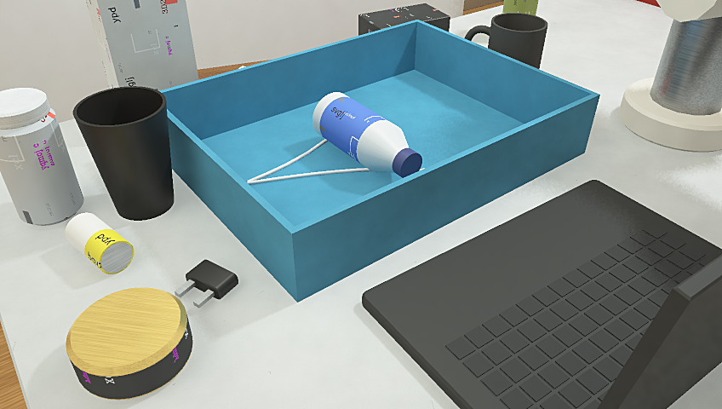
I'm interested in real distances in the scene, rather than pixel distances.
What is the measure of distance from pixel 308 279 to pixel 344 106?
0.780 feet

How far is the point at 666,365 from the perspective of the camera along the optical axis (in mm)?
296

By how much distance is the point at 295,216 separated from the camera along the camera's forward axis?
59.4 centimetres

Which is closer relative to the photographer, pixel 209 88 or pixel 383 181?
pixel 383 181

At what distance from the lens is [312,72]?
2.525 feet

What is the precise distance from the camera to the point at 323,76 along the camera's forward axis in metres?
0.78

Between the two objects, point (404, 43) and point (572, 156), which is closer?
point (572, 156)

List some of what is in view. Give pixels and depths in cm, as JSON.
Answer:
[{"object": "jar", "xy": [36, 159], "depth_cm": 54.0}, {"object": "can", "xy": [129, 342], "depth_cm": 42.3}, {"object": "bottle", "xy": [364, 135], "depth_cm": 62.4}, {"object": "laptop", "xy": [564, 308], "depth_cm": 48.2}]

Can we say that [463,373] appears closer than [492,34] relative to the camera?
Yes

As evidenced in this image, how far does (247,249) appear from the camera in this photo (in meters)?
0.56

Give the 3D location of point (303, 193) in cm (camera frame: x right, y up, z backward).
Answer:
(-6.0, 1.1, -62.6)

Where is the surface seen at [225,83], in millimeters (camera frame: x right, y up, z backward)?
(-159, 141, -698)

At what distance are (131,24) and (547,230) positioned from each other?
48.8 cm

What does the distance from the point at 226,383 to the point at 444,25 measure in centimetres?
64.6

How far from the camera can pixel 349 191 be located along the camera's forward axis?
2.069 feet

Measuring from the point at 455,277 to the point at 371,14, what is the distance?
517 millimetres

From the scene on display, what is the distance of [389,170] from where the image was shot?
62.8cm

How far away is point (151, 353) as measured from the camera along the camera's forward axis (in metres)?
0.42
